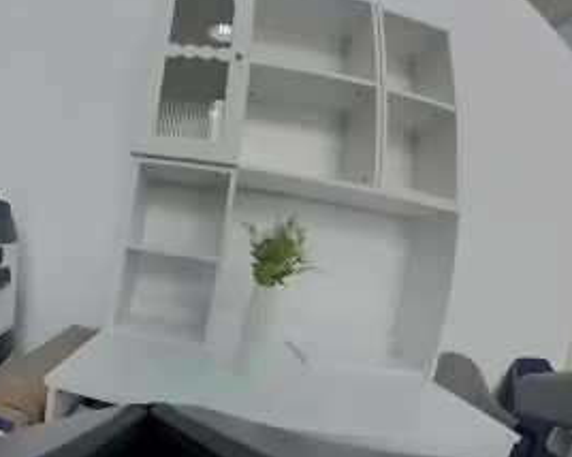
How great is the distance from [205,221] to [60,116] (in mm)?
681

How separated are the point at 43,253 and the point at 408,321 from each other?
132.8cm

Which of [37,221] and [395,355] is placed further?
[395,355]

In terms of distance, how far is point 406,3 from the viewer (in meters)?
1.35

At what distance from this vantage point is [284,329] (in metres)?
1.12

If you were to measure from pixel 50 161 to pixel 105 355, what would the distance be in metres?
0.80

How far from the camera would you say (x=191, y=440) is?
0.08 m

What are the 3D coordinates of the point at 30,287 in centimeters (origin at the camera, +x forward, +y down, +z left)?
(89.8, 21.2, 89.8)

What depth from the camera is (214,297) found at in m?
0.83

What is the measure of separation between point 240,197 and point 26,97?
928mm

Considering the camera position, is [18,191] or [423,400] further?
[18,191]

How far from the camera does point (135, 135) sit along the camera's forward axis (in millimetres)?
793

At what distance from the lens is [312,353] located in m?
0.99

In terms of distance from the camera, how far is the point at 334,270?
118.9cm

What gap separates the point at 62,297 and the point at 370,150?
1.13 m

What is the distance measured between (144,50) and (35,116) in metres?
0.49

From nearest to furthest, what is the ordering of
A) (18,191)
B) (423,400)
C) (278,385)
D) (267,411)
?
(267,411) → (278,385) → (423,400) → (18,191)

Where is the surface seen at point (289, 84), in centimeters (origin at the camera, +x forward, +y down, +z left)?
(101.9, -44.7, -3.0)

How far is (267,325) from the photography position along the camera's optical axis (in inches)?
28.00

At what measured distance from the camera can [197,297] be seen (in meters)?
1.05

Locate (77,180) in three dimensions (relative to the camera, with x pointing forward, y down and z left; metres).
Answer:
(0.968, -0.187, 0.710)

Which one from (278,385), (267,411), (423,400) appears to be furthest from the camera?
(423,400)

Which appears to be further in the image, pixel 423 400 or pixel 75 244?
pixel 75 244
